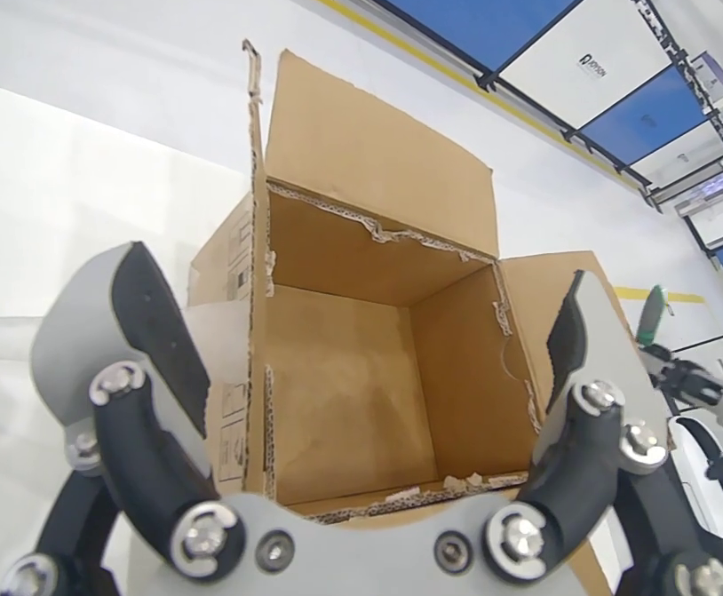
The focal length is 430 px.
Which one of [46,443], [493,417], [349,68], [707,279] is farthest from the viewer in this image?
[707,279]

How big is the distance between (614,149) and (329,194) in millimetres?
4790

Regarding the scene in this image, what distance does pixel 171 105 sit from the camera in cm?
124.9

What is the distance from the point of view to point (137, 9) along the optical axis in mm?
1301

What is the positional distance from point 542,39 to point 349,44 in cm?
153.3

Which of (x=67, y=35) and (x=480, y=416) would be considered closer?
(x=480, y=416)

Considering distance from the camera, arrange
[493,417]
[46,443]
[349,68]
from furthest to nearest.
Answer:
[349,68], [493,417], [46,443]

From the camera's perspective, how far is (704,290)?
4.82 m

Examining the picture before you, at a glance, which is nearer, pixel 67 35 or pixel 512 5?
pixel 67 35

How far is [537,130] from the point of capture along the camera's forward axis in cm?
338.7

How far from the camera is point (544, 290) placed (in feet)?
1.61

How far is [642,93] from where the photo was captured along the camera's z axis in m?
3.37

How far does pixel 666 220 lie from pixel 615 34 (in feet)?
10.34

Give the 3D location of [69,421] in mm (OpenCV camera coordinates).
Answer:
(-65, 27, 95)

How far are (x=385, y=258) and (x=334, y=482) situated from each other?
0.23m

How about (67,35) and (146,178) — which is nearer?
(146,178)

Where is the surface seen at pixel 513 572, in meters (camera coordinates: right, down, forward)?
(0.024, 0.044, 0.070)

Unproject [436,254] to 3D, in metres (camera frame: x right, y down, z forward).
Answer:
(0.082, -0.048, 0.461)

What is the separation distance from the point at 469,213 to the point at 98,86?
1188 millimetres

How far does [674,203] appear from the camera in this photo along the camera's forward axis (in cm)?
547.0

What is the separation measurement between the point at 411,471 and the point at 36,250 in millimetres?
434

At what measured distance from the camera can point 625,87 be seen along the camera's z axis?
129.21 inches

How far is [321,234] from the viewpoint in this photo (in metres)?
0.40
